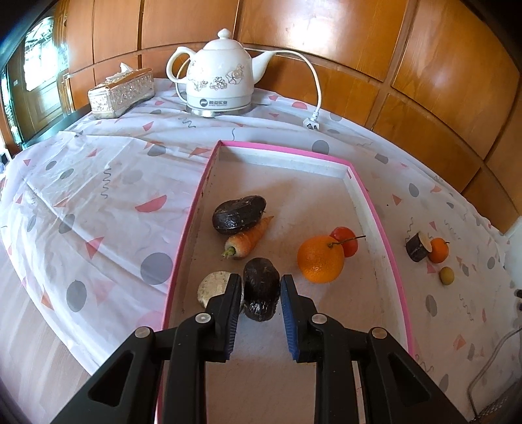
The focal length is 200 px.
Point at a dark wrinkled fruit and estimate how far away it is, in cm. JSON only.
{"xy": [261, 289], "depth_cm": 11.6}
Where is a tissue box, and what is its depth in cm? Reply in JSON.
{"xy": [121, 93], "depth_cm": 32.2}
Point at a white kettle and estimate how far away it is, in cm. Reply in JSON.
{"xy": [219, 82], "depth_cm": 30.0}
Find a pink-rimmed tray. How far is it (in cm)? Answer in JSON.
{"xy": [189, 229], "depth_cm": 15.7}
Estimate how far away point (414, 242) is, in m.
0.210
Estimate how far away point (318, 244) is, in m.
0.154
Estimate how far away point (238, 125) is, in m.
0.317
